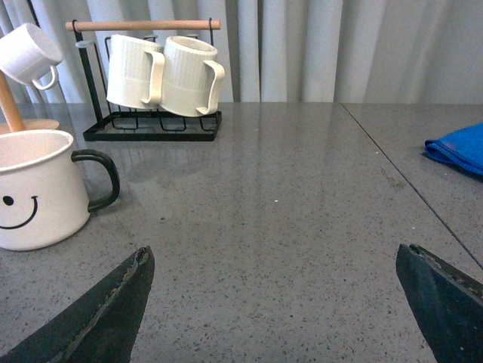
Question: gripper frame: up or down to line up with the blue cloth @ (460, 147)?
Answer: It's down in the gripper's frame.

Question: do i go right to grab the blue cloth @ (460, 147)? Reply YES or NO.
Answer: YES

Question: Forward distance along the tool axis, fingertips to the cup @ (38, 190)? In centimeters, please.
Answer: 13.4 cm along the approach axis.

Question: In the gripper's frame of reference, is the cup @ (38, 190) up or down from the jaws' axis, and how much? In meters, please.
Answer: The gripper should go 0.057 m down.

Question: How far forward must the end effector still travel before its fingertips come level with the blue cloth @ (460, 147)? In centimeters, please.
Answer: Approx. 29.8 cm.

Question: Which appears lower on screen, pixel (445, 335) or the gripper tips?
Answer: Pixel (445, 335) is lower in the shot.

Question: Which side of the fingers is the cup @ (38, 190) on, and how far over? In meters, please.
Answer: 0.176 m left, roughly.

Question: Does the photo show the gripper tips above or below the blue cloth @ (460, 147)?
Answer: In the photo, the gripper tips are below the blue cloth @ (460, 147).

